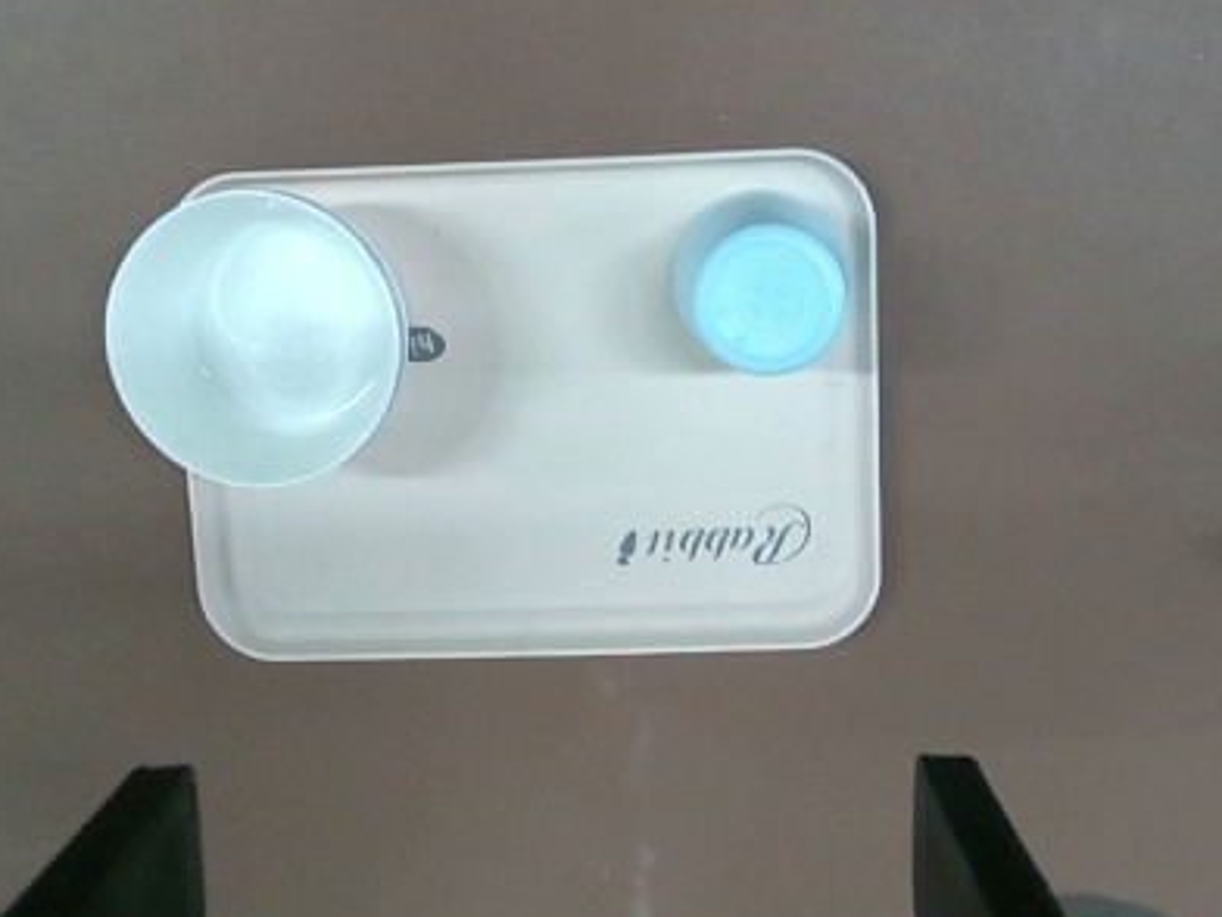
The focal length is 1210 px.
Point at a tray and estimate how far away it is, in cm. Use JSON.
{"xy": [572, 485], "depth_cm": 54.2}
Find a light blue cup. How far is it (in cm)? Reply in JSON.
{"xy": [759, 266], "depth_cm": 44.0}
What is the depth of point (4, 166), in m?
0.534
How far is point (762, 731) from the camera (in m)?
0.556
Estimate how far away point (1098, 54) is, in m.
0.509
